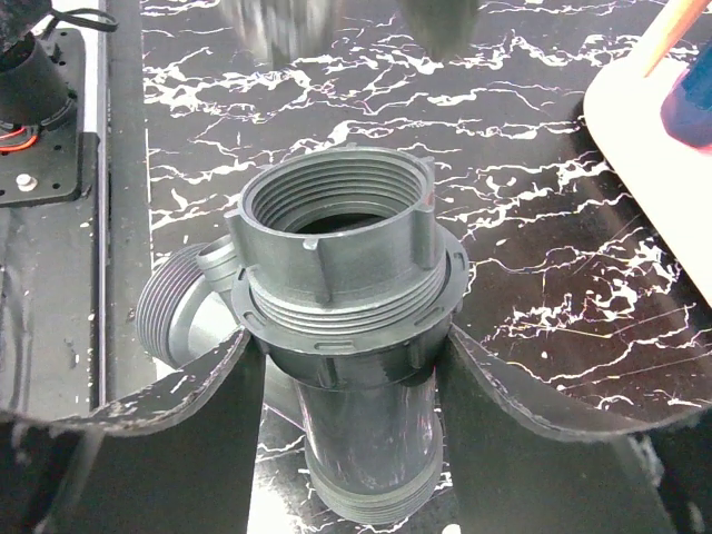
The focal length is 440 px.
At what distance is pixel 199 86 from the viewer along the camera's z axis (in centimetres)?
42.2

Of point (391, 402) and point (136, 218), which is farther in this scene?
point (136, 218)

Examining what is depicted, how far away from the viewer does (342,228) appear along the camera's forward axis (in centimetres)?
14.1

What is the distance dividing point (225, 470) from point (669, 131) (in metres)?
0.49

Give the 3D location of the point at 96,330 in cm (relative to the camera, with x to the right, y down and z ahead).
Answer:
(-19.5, 4.4, 31.8)

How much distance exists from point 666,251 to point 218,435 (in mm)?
441

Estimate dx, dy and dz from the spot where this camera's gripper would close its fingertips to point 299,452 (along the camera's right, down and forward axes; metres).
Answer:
(-0.040, 0.104, 0.148)

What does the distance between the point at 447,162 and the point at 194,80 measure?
0.26m

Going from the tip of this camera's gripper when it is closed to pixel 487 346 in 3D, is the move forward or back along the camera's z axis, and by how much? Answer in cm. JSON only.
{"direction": "forward", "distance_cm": 19.2}

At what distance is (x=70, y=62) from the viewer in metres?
0.41

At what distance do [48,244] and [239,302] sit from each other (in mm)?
303

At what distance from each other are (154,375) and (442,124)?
342 millimetres

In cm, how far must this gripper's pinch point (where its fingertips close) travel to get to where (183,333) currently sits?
7.2

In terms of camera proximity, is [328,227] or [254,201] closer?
[254,201]

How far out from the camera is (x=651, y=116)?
0.43 metres

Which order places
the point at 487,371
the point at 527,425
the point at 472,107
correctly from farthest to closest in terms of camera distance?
the point at 472,107
the point at 487,371
the point at 527,425

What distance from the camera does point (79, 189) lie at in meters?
0.35

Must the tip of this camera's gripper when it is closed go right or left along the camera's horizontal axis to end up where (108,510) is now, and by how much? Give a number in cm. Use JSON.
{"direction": "left", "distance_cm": 3.1}

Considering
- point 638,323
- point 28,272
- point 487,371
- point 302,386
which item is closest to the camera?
point 487,371

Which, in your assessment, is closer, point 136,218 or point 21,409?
point 21,409

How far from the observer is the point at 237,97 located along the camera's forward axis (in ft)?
1.38

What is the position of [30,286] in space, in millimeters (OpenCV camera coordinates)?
(-246, 11, 322)

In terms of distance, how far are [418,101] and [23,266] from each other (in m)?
0.38

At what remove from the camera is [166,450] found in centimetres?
6.6

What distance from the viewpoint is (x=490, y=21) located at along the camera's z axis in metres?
0.51

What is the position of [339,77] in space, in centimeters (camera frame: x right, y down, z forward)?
(-2.1, -19.9, 44.5)

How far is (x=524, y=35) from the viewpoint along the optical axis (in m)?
0.51
